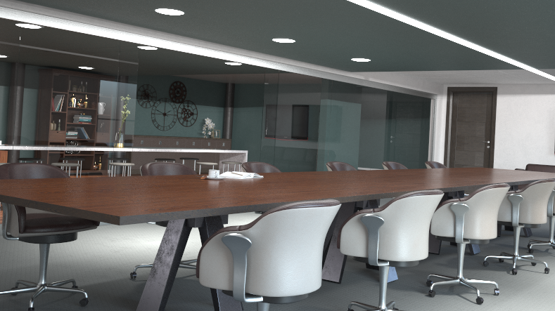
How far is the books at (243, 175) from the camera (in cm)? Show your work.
Edge pixels: (219, 174), (263, 176)
Physical span ≈ 28.6 cm
Span in pixels = √((263 − 219)² + (176 − 174)²) = 44 px
Focal length ≈ 620 px
Distance from the camera = focal length × physical span / span in pixels = 620 × 28.6 / 44 = 403.0 cm
